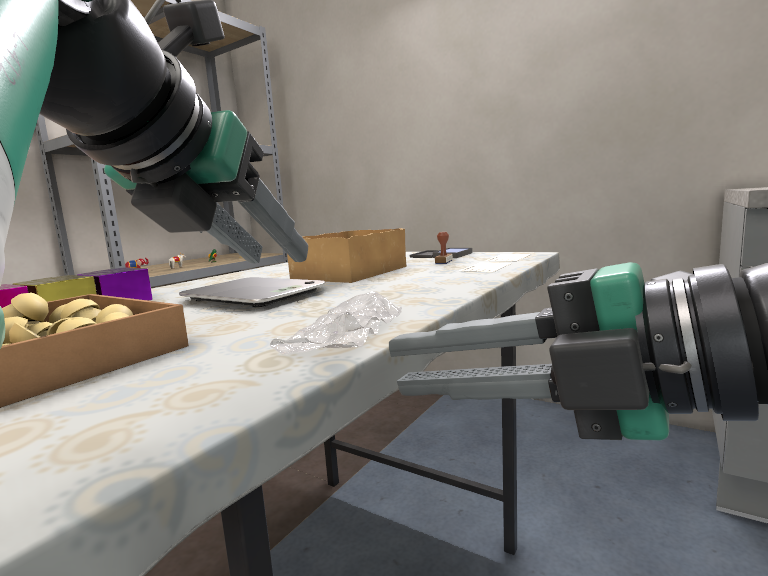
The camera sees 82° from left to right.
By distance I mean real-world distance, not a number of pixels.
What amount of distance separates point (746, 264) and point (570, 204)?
75.3 cm

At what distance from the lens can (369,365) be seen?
433 millimetres

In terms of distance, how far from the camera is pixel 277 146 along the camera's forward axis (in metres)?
2.502

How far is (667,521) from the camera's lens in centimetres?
118.9

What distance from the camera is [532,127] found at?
174.8 cm

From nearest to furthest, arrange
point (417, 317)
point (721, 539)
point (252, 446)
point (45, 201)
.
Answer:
point (252, 446)
point (417, 317)
point (721, 539)
point (45, 201)

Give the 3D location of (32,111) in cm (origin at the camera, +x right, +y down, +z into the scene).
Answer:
(-10.5, -5.3, 13.1)

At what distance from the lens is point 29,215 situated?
1.798 m

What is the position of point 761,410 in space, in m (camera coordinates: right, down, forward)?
(0.921, 0.299, 1.071)

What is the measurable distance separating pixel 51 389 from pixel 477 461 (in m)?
1.378

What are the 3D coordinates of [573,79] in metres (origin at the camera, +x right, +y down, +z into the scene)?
(0.708, -0.779, 1.640)

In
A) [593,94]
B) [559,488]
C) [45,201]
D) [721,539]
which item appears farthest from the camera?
[45,201]

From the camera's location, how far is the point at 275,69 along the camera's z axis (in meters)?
2.405

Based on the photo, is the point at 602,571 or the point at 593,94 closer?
the point at 602,571

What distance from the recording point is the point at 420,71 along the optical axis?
195.7cm

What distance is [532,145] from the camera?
1761 mm

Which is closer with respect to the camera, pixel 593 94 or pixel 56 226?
pixel 593 94

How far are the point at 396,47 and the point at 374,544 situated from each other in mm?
1964

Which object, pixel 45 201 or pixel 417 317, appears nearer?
pixel 417 317

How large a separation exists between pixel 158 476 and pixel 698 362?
0.284 m

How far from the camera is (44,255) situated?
1848 mm

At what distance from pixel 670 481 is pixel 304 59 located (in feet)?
7.865

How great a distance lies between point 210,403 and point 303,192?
222.5cm
